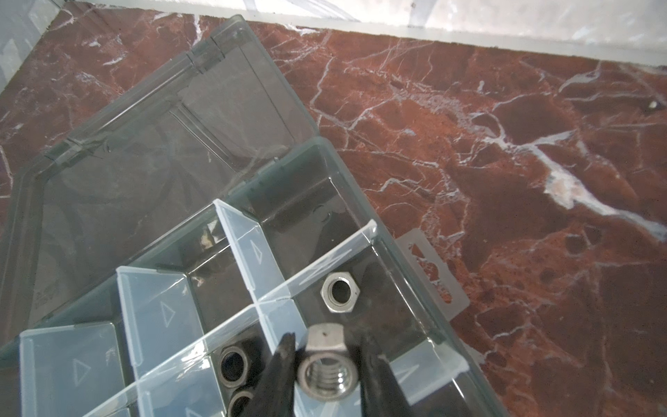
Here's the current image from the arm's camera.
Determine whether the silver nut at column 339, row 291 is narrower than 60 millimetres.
yes

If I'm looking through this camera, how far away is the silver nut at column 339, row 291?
164 millimetres

